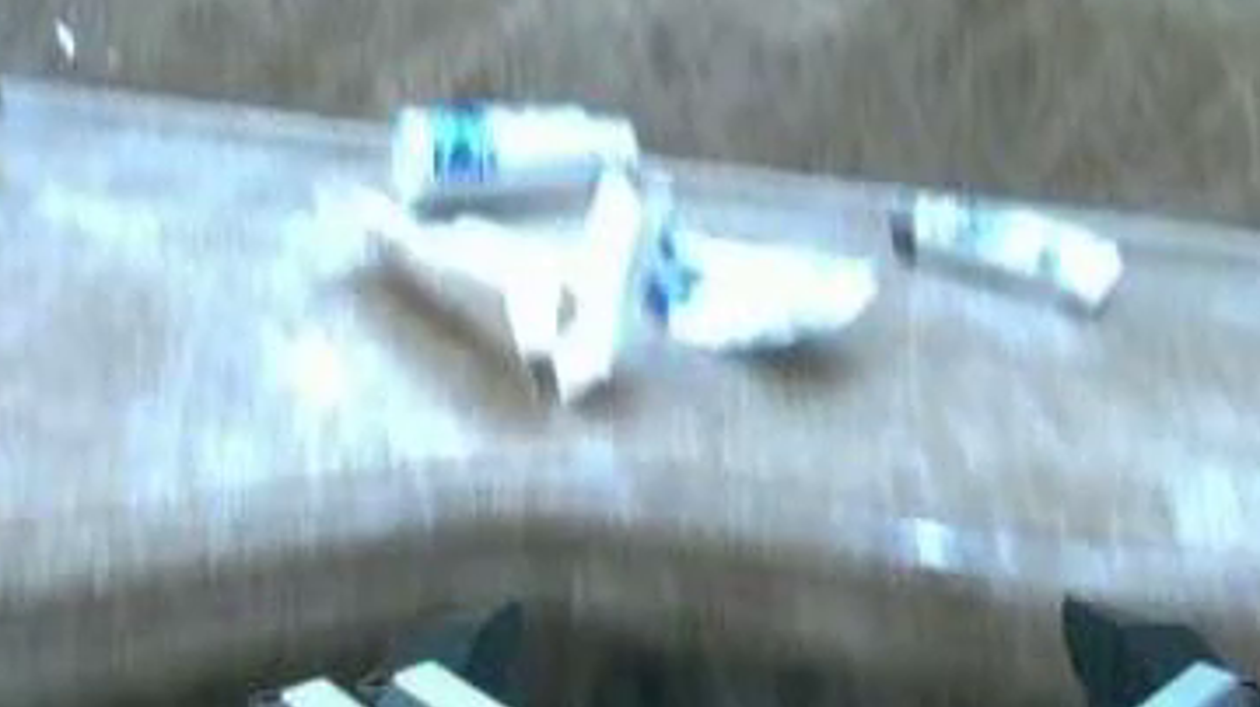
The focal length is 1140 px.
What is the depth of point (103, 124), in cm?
71.4
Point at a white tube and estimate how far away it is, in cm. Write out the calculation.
Position in the image: (985, 239)
Edge pixels: (895, 214), (1117, 280)
Span in the image = √((1117 − 895)² + (280 − 214)²) = 232 px
Real span ≈ 11.3 cm
Distance from the camera = focal length × real span ÷ span in the image = 1140 × 11.3 ÷ 232 = 55.5 cm
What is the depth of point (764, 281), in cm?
49.7
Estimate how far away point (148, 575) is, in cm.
31.5
